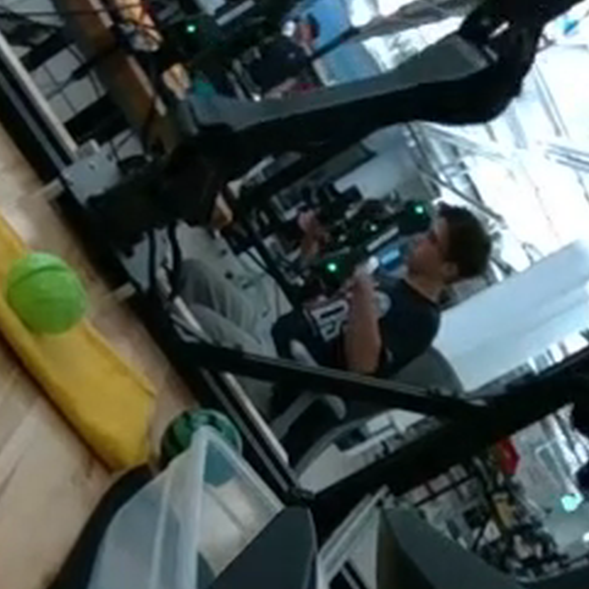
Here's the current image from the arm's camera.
Input: Which way, right or left, should the green ball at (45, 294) be shifted to be centred horizontally in the image?
Output: right
Input: Given a maximum jaw aperture of 0.1 meters, is the green ball too wide to be grasped between the jaws? Reply YES or NO.
Output: NO
